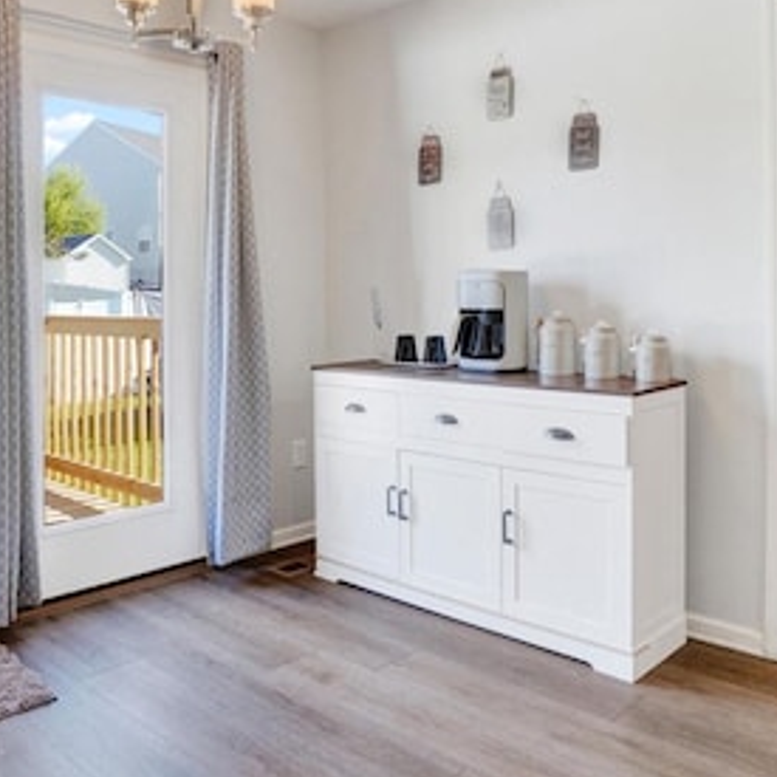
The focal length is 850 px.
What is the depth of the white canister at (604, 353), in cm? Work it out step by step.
Edges: (599, 320), (599, 385)
Actual size: about 21.6 cm
Apparent size = 385 - 320 = 65 px
Depth = focal length * actual size / apparent size = 850 * 21.6 / 65 = 282.5 cm
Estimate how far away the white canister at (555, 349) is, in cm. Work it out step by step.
Edges: (557, 311), (557, 380)
Actual size: about 24.6 cm
Apparent size = 380 - 311 = 69 px
Depth = focal length * actual size / apparent size = 850 * 24.6 / 69 = 303.0 cm
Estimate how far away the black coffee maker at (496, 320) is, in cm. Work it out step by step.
Edges: (491, 269), (491, 371)
Actual size: about 38.4 cm
Apparent size = 371 - 269 = 102 px
Depth = focal length * actual size / apparent size = 850 * 38.4 / 102 = 320.0 cm
